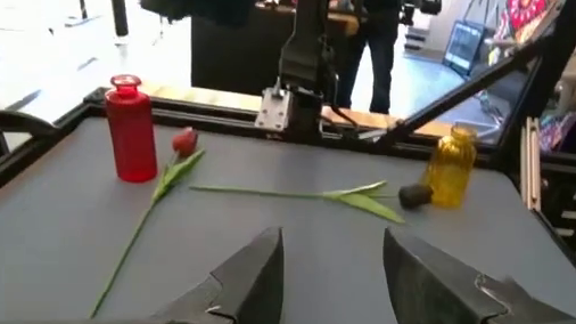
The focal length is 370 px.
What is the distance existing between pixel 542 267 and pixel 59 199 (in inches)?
23.68

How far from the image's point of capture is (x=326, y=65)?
1.918ft

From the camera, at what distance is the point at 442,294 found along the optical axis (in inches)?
2.68

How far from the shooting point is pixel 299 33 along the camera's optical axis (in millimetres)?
555

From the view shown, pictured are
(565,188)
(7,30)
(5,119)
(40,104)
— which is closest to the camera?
(5,119)

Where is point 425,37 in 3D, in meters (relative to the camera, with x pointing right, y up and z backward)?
(1.681, 1.524, -4.526)

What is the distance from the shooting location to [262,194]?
50.7 centimetres

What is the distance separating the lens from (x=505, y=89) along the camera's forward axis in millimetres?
2304

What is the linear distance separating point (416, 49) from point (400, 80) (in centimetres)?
112.5

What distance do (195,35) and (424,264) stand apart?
1837 mm

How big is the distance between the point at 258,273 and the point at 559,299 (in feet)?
1.540

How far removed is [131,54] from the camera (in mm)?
3512

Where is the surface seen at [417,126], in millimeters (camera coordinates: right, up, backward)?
(220, 61, -624)

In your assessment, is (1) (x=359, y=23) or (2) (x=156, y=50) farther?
(2) (x=156, y=50)

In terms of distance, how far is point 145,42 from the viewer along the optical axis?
3.813m

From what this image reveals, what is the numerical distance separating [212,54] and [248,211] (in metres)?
1.455

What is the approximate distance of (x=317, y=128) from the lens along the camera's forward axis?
0.638 m

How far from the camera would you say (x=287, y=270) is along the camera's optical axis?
0.392 m

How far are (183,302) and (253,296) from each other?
0.012 metres

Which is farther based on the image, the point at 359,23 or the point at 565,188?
the point at 359,23

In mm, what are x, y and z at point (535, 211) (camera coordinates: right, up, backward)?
(383, -76, -550)

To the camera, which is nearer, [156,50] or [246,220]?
[246,220]

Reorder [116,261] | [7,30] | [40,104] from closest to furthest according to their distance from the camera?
1. [116,261]
2. [40,104]
3. [7,30]
